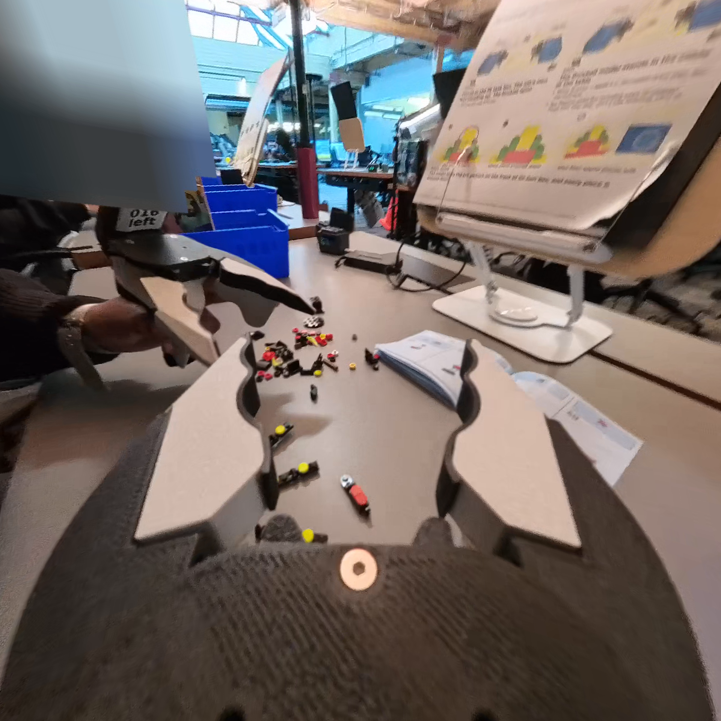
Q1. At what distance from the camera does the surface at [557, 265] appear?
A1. 74.6in

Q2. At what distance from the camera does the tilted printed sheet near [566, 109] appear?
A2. 12.6in

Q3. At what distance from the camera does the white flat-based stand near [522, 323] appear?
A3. 17.6in

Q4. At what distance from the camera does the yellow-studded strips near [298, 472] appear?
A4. 9.4in

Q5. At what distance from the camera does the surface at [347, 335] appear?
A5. 17.2in

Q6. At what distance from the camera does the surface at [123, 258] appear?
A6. 9.4in

